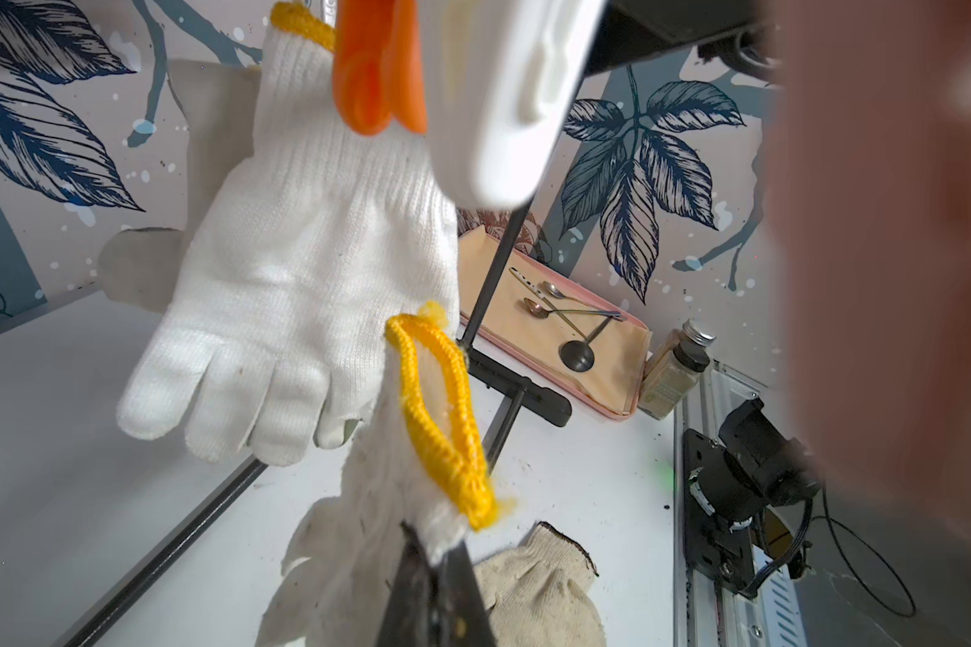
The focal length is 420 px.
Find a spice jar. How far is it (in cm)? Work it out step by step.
Pixel: (684, 362)
Edge pixels: (646, 413), (697, 344)
Apparent span = √((697 - 646)² + (413 - 344)²) = 86 px
Real span ≈ 11.5 cm
Depth = focal length · real span / apparent span = 420 · 11.5 / 86 = 56.2 cm
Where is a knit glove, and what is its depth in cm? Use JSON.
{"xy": [325, 246], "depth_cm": 17.2}
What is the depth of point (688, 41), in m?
0.09
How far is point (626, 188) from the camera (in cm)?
70.4
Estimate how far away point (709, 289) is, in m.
0.71
